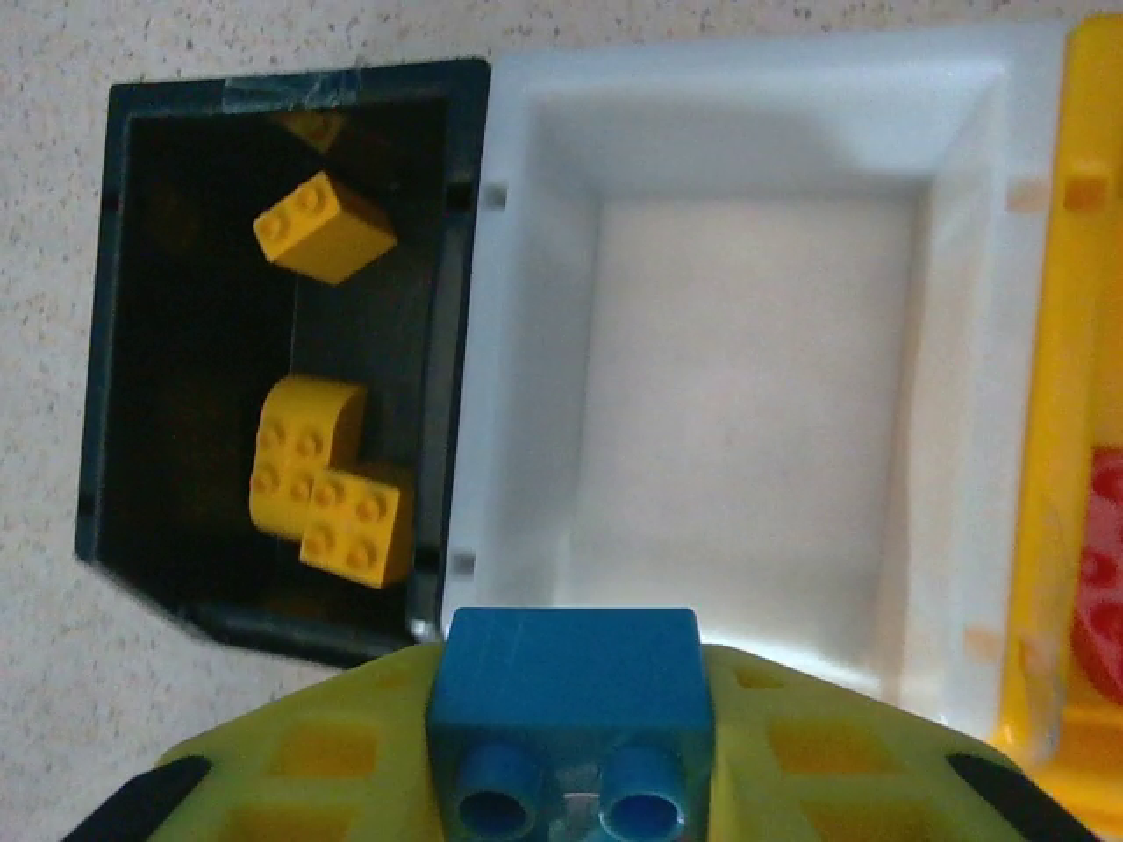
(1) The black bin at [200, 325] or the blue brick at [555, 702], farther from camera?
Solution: The black bin
